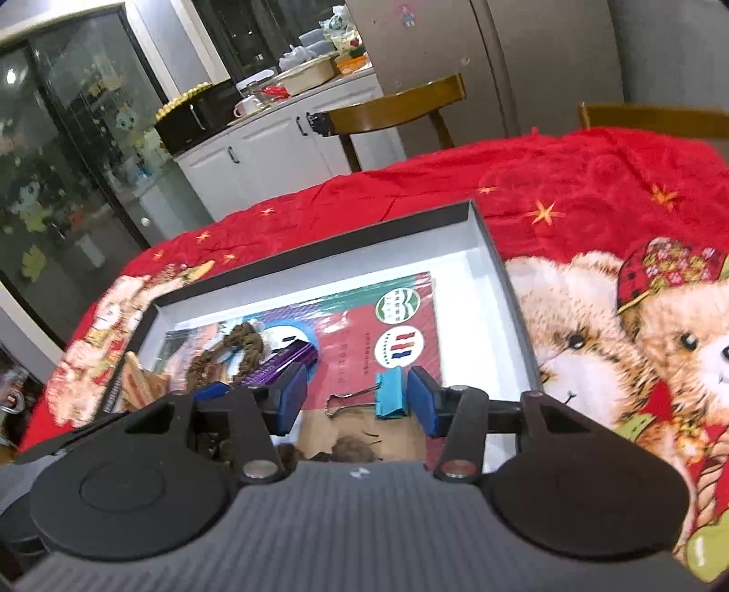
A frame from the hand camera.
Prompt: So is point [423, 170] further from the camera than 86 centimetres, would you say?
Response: no

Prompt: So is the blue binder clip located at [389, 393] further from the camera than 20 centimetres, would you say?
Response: no

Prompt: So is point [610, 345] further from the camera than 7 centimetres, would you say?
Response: yes

